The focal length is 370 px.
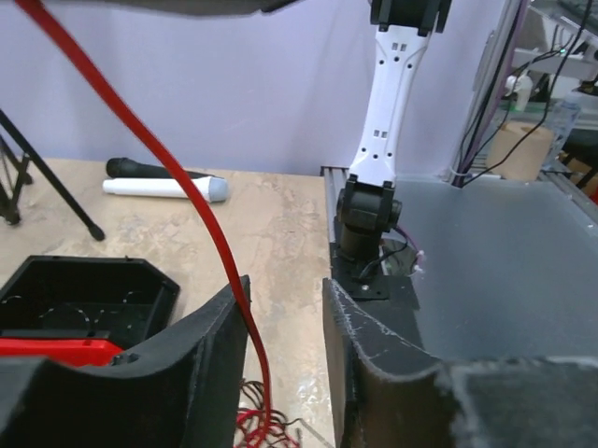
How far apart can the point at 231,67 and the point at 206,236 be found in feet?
1.115

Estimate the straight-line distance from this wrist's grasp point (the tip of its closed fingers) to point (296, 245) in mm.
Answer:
471

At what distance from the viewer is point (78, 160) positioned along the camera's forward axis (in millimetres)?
825

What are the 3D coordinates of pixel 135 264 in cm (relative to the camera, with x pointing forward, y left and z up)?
(45.3, 21.1, -4.7)

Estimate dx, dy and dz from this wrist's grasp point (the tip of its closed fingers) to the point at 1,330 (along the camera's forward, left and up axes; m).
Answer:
(0.212, 0.296, -0.080)

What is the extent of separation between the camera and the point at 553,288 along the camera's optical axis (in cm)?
56.7

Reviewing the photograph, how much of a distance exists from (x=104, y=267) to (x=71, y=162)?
1.500 feet

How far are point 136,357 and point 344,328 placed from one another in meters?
0.048

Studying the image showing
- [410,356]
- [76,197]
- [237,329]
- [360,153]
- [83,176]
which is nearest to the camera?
[410,356]

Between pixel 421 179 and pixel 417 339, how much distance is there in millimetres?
443

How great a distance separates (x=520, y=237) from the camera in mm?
670

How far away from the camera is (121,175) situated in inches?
28.04

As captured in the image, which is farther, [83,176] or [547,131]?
[547,131]

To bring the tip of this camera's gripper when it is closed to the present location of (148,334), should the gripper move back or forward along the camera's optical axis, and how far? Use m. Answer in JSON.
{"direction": "forward", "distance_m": 0.263}

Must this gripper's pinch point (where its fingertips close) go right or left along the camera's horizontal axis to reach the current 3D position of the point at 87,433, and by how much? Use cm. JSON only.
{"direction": "left", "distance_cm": 1.7}

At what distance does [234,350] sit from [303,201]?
0.623 meters

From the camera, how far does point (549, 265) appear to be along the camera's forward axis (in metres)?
0.611

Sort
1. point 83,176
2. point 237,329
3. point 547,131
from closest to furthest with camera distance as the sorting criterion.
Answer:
point 237,329
point 83,176
point 547,131

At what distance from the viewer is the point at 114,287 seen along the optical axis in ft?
1.543

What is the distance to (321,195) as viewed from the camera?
0.753 metres

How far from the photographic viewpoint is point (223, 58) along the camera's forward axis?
2.290ft

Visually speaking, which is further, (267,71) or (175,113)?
(175,113)

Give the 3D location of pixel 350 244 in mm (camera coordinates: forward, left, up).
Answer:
(557, -70, -26)

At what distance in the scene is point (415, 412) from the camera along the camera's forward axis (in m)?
0.043

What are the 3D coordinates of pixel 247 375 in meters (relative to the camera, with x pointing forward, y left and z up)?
(0.427, 0.068, -0.175)

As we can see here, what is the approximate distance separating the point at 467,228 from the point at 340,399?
2.182 ft

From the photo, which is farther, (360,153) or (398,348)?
(360,153)
